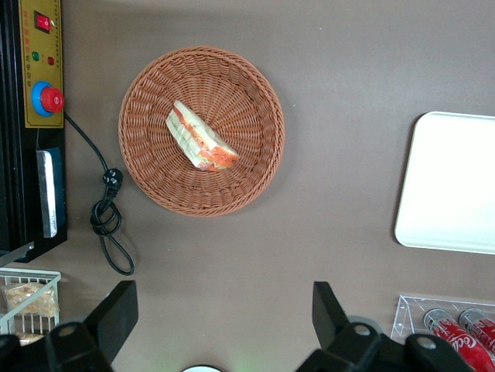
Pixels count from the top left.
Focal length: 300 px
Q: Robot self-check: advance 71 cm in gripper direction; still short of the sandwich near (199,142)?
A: nope
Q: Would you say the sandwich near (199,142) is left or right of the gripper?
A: left
